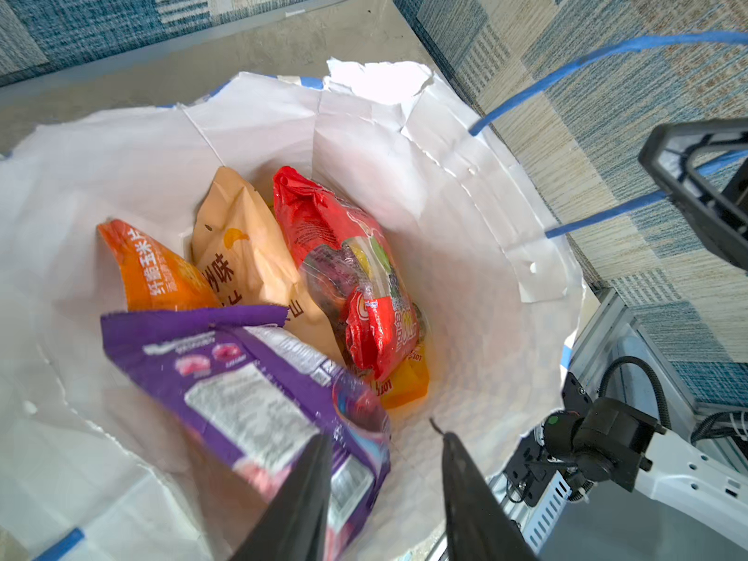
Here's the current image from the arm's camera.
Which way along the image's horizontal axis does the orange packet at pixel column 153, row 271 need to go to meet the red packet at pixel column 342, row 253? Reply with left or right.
right

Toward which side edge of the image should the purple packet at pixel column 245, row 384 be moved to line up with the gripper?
right

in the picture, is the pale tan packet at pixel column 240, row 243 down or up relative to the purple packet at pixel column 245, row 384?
up

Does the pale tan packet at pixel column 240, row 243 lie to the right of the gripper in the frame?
No

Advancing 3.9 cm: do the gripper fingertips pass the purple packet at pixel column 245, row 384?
No

